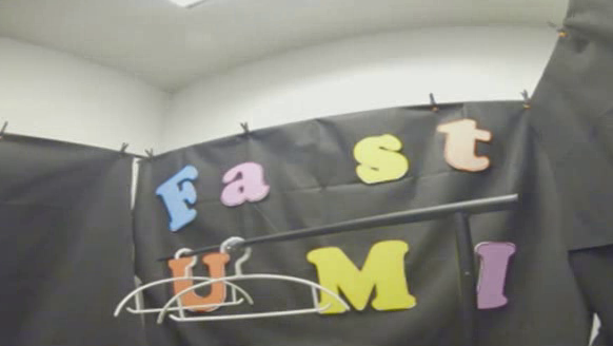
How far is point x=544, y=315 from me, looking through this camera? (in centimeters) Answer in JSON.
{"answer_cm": 68.8}

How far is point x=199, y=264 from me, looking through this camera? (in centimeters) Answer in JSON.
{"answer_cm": 114.3}

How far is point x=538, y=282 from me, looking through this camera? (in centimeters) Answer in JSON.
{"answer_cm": 73.4}

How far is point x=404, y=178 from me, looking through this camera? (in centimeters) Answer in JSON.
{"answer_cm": 100.0}

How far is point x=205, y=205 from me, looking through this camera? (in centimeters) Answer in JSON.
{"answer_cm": 120.7}

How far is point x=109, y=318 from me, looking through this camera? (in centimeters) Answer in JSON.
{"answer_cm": 99.4}

